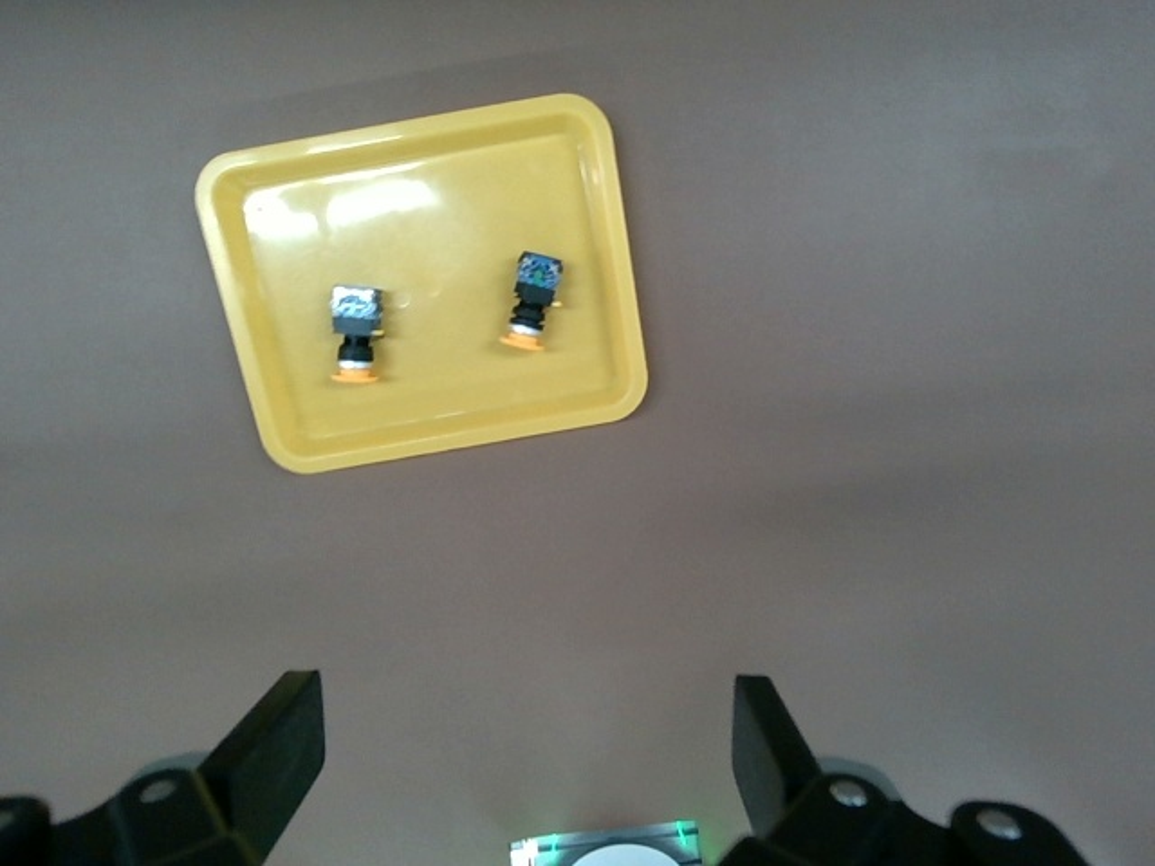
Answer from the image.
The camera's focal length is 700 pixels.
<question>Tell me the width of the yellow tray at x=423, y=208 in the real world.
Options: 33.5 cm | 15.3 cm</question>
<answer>33.5 cm</answer>
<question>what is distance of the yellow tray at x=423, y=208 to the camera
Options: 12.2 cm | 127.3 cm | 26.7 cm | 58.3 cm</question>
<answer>58.3 cm</answer>
